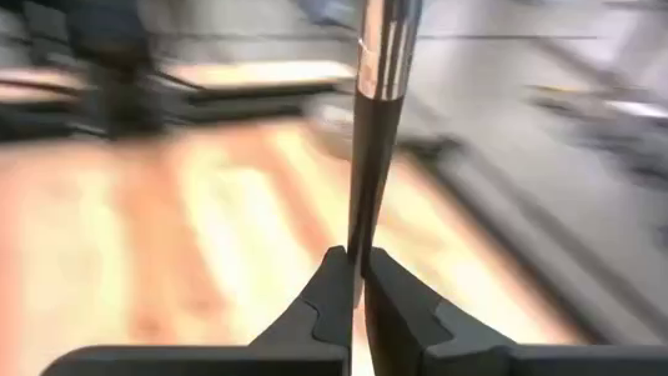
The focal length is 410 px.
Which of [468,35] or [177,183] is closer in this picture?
[177,183]

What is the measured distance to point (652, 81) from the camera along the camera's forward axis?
9.775ft

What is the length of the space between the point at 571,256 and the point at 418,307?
209.1 cm

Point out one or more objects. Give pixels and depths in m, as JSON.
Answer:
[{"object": "makeup brush", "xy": [376, 115], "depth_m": 0.073}]

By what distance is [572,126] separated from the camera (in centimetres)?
280.0

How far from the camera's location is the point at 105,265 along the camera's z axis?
0.363 meters

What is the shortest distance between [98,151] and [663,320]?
6.687 ft

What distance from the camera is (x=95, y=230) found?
38.9cm

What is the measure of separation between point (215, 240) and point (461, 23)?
4.179 metres

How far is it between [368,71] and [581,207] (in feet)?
7.888

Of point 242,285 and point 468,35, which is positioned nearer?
point 242,285

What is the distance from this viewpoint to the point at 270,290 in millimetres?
380

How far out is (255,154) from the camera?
53.1 centimetres

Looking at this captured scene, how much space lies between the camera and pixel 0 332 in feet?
0.986

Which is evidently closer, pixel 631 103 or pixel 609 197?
pixel 609 197

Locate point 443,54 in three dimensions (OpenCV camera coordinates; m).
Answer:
(0.899, -1.097, 3.369)

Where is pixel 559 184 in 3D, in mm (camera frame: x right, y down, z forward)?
(1230, -20, 2247)

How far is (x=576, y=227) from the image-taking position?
6.497 feet
